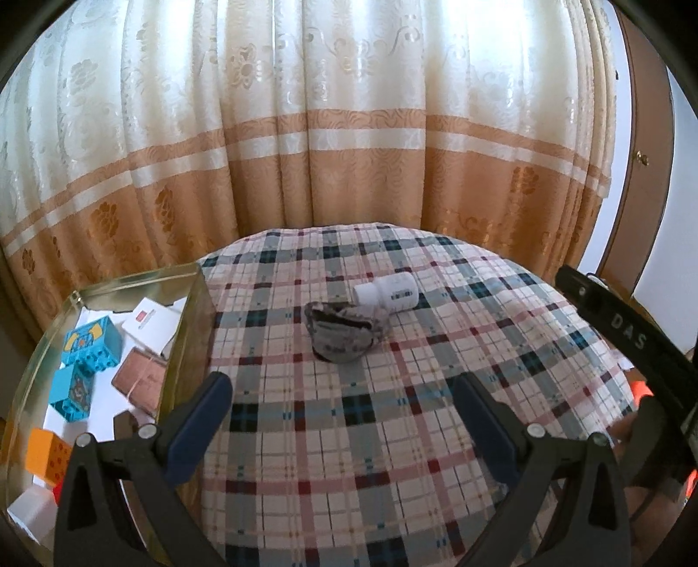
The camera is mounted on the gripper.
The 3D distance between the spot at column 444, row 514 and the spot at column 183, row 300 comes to 29.0 centimetres.
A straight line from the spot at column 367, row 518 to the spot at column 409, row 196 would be 41.6 centimetres long.
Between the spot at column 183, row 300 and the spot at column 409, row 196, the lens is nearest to the spot at column 183, row 300.
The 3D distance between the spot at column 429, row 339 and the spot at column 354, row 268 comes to 13.3 centimetres.
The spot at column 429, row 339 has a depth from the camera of 22.7 centimetres.
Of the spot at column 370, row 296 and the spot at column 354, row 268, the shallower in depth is the spot at column 370, row 296.
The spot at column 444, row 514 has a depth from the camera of 11.2 centimetres.
